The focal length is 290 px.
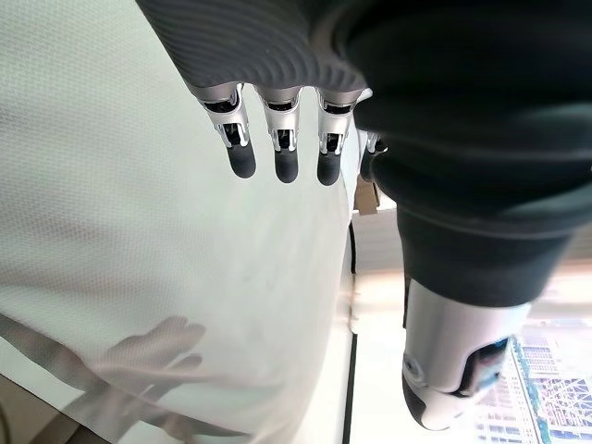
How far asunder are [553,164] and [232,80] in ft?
0.271

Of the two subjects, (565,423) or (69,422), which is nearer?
(69,422)

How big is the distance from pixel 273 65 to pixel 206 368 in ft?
1.088

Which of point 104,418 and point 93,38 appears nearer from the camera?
point 93,38

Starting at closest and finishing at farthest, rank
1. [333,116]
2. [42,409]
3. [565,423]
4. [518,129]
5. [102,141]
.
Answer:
[518,129] < [333,116] < [102,141] < [42,409] < [565,423]

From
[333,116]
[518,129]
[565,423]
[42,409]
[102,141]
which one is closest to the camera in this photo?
[518,129]

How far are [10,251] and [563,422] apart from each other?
2.522m

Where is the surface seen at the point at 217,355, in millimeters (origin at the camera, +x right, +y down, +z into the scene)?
(-97, 133, 323)

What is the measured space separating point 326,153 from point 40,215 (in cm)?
20.0

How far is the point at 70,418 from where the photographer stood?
30.7 cm

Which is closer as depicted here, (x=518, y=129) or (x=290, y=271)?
(x=518, y=129)

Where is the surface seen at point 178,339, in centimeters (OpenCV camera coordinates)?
(-12.6, 10.2, 28.9)

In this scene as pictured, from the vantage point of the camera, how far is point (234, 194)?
0.293 m

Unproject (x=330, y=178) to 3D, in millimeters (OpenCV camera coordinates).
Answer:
(16, -35, 168)

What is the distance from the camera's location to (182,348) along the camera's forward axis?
0.973 feet

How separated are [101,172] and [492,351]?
0.233 m

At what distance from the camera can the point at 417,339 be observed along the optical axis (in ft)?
0.232

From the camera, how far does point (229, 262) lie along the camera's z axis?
0.300 m

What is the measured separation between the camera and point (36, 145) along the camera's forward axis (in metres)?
0.178

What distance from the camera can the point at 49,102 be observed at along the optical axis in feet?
0.570

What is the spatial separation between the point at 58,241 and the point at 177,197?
8.7cm

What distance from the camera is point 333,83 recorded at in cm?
7.9

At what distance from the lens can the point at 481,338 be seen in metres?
0.061
